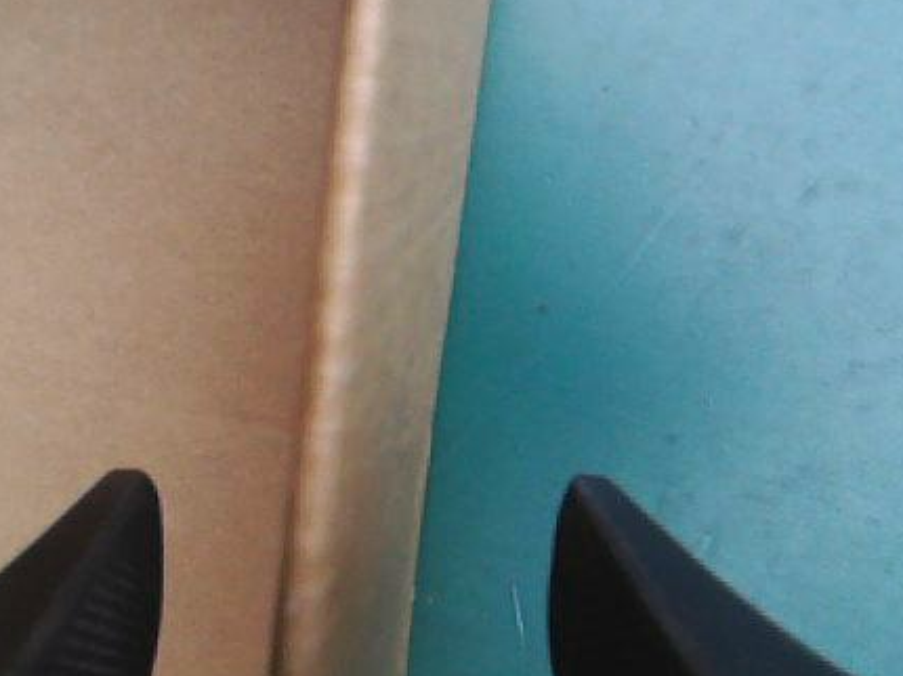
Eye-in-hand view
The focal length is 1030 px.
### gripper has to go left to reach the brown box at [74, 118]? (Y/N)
Y

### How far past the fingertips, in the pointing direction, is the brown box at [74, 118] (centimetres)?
8.2

